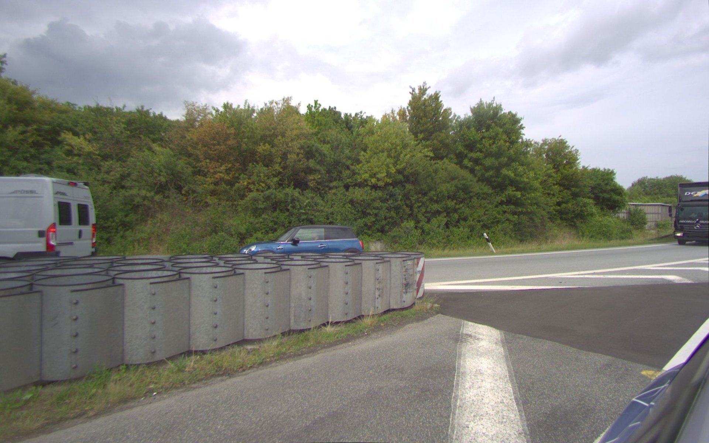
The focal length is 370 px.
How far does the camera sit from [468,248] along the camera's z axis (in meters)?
17.9

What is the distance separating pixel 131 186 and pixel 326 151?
1046 centimetres

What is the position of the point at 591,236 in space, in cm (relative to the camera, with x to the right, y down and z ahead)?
(1716, 128, 2608)

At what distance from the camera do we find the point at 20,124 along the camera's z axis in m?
18.1

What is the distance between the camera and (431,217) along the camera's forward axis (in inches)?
844

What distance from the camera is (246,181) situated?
18529mm

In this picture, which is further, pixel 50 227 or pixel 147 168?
pixel 147 168

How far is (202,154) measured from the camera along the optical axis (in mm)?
19897

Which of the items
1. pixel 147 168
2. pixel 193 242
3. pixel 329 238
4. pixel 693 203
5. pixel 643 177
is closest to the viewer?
pixel 329 238

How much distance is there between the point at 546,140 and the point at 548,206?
677cm

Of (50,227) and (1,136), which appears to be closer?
(50,227)

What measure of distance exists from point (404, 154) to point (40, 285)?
18513mm

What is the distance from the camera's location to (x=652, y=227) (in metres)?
35.2

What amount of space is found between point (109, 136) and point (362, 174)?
530 inches

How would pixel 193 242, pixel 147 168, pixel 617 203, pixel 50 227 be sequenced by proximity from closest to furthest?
pixel 50 227 < pixel 193 242 < pixel 147 168 < pixel 617 203

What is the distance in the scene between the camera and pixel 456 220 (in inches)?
851

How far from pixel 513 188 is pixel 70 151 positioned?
24760 millimetres

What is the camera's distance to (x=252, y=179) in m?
19.0

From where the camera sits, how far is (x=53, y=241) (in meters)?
8.13

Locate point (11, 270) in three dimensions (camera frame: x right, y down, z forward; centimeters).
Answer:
(-354, 54, 383)

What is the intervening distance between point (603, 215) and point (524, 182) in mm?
11139

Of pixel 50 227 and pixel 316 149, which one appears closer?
pixel 50 227

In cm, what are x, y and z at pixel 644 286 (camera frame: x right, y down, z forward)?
(648, 146, 805)
